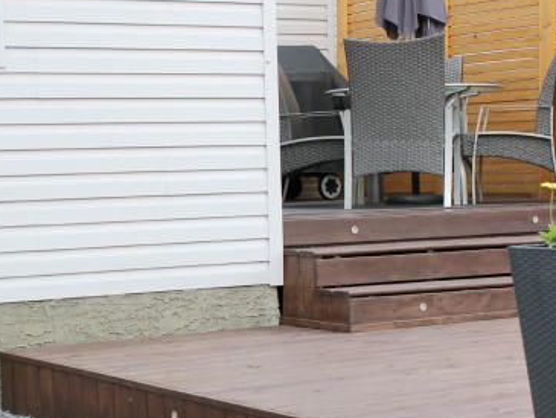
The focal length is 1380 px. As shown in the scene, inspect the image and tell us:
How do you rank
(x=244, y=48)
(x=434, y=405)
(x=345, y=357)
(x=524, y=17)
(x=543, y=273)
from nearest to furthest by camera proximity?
(x=543, y=273) < (x=434, y=405) < (x=345, y=357) < (x=244, y=48) < (x=524, y=17)

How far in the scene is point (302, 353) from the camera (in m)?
5.36

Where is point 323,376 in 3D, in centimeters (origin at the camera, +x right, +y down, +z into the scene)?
(16, 57, 476)

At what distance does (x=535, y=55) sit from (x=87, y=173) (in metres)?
3.55

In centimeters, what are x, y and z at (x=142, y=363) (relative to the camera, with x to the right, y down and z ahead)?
(-52, 59, 524)

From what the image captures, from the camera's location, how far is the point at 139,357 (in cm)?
542

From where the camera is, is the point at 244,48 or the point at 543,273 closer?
the point at 543,273

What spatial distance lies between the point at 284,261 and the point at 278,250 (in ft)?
0.21

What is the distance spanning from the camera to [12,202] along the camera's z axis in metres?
5.72

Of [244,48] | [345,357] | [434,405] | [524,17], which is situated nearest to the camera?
[434,405]

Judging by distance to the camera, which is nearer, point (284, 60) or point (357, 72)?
point (357, 72)

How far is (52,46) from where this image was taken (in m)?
5.80

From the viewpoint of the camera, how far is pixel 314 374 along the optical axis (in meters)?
4.81

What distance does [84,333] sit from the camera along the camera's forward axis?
19.4 ft

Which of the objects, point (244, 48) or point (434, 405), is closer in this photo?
point (434, 405)

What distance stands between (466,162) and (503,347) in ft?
9.23

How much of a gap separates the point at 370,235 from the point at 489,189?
2562 millimetres

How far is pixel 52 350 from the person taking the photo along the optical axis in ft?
18.8

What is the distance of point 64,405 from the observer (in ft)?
17.3

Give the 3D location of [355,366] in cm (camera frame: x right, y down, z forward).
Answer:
(28, 56, 494)

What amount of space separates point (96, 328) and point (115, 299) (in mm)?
147

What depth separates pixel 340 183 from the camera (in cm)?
908

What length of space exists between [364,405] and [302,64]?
511 cm
